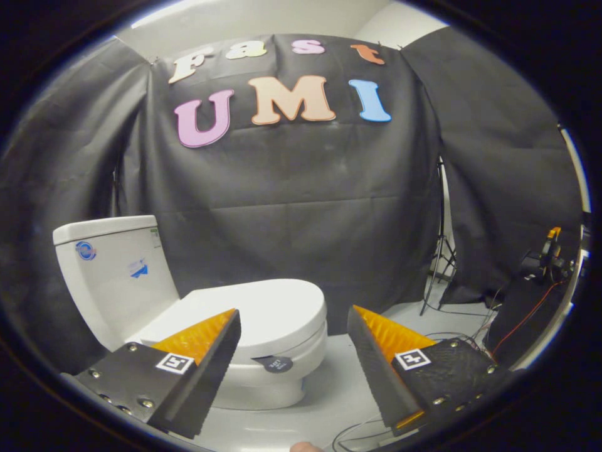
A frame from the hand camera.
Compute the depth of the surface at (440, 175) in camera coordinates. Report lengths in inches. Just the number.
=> 33.3
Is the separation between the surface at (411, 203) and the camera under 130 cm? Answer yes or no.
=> yes
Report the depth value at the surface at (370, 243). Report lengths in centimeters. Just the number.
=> 81.5
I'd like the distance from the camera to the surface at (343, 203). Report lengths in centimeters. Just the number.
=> 80.4
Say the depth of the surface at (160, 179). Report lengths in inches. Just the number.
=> 29.8
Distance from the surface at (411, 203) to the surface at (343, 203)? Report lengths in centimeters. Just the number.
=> 32.0
